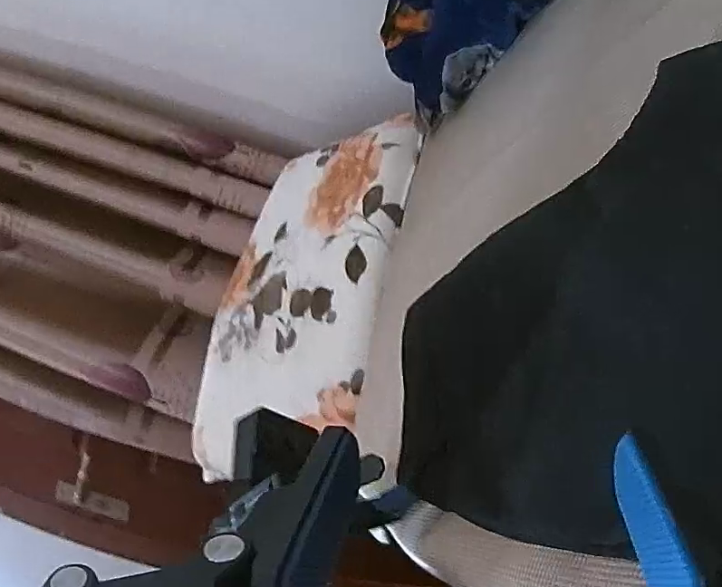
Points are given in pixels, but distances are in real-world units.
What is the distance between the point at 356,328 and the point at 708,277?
0.578 meters

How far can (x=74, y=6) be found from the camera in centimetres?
88.3

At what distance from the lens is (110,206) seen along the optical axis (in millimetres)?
1045

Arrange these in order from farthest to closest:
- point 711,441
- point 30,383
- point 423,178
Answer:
point 30,383 > point 423,178 > point 711,441

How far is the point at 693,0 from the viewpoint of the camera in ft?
0.931

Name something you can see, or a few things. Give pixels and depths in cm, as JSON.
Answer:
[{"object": "floral pillow", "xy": [306, 288], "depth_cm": 82.5}]

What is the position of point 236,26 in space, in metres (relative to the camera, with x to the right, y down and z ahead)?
(-0.232, -0.450, 0.864)

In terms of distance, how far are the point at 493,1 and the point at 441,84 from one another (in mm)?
142

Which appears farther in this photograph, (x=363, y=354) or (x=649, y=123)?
(x=363, y=354)

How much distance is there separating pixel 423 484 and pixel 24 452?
3.427 ft

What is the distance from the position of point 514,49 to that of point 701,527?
615 mm

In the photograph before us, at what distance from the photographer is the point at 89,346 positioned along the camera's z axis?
3.316 feet

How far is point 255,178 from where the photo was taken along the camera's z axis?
1169mm

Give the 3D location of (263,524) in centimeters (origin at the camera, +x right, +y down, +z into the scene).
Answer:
(-1.8, 3.9, 9.0)

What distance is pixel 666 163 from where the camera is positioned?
0.240m

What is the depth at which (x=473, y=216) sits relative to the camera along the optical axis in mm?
528

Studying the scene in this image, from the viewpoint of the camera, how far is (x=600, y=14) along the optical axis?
0.405 meters

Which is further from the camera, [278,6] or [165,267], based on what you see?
[165,267]
